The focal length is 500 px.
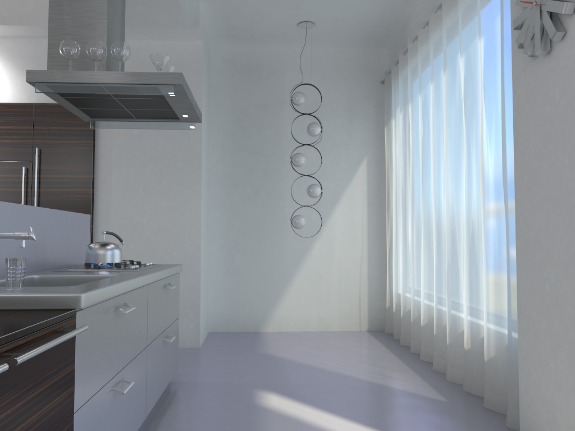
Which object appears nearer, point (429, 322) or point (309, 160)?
point (429, 322)

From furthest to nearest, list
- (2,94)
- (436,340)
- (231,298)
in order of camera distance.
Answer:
(231,298)
(2,94)
(436,340)

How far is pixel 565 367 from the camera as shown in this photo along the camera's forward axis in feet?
7.61

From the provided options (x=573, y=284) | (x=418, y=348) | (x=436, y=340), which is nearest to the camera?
(x=573, y=284)

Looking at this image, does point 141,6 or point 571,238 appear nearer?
point 571,238

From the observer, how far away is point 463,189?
12.4 ft

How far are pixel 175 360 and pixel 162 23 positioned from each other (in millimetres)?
3170

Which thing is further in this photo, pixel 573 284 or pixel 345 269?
pixel 345 269

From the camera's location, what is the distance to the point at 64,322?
1.65 m

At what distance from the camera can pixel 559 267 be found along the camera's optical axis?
237 cm

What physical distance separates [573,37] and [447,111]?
165 centimetres

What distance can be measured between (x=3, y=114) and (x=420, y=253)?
4.40 metres

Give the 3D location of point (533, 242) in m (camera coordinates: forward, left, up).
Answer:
(2.60, -1.28, -0.14)

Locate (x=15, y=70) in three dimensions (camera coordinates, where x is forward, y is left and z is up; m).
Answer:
(5.15, 2.82, 1.50)

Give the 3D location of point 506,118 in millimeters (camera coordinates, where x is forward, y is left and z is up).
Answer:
(2998, -1317, 586)

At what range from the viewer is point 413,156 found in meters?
4.85

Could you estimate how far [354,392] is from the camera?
3598 mm

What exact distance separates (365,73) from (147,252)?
11.2 ft

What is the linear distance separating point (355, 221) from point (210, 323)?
7.01 feet

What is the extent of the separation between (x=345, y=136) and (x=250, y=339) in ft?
8.85

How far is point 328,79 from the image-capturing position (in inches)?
244

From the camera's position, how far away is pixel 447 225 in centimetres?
390

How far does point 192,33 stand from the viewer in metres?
5.07
